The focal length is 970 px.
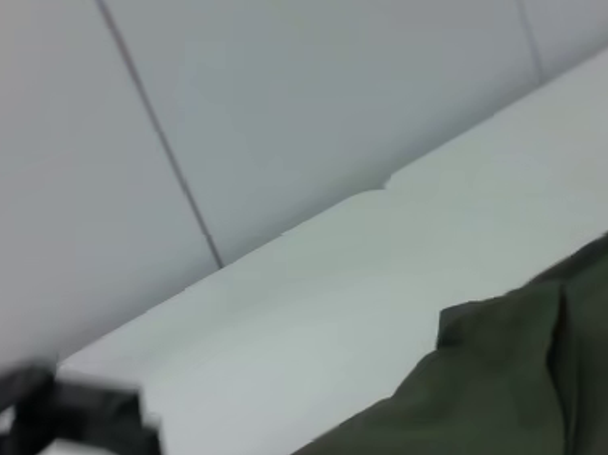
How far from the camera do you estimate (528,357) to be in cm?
53.0

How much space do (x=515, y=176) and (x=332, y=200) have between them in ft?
0.642

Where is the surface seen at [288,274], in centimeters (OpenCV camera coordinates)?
(-1.3, 3.9, 81.3)

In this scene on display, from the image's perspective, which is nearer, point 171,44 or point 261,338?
point 261,338

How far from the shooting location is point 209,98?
862 mm

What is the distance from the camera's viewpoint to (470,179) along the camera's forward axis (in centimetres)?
84.5

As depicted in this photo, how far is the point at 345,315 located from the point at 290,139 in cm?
25.7

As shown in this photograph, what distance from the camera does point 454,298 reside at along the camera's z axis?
26.02 inches

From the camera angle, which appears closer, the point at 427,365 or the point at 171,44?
the point at 427,365

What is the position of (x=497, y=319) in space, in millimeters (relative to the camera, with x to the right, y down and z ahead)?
(109, 52, 550)

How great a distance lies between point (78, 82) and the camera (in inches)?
31.84

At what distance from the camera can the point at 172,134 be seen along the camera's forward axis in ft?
2.805

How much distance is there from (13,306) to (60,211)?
0.298 ft

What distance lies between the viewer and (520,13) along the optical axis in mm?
990

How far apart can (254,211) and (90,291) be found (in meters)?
0.166

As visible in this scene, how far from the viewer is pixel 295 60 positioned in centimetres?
89.0

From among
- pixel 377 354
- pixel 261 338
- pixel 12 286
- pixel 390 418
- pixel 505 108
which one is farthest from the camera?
pixel 505 108

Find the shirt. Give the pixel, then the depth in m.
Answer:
(499, 450), 0.488 m
